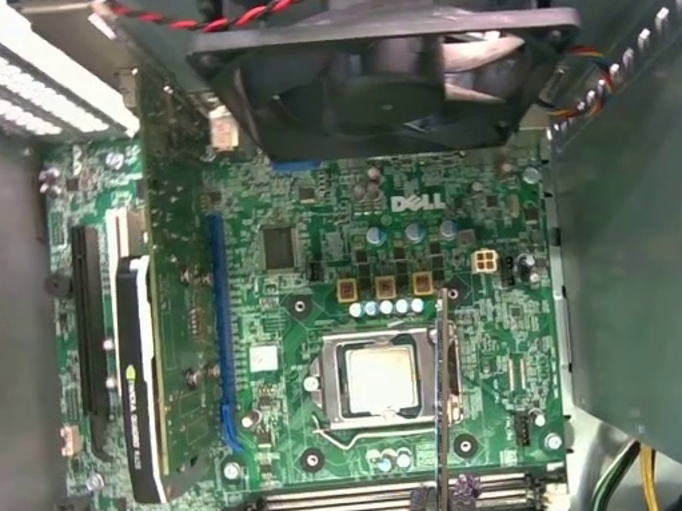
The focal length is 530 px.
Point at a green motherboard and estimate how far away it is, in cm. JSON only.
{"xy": [290, 242], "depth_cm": 25.6}
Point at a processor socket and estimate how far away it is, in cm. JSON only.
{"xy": [373, 379], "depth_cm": 25.2}
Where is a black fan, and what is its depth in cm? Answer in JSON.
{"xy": [383, 71], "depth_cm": 14.6}
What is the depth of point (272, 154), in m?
0.193
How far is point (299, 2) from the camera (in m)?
0.113
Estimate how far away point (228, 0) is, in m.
0.118
